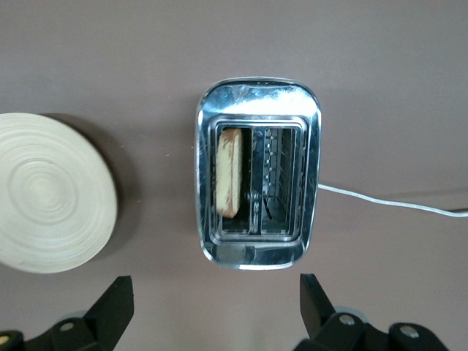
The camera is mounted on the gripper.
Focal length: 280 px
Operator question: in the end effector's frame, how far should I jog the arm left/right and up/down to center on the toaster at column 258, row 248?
right: 4.3 centimeters, down: 5.9 centimeters
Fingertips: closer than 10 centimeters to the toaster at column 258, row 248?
no
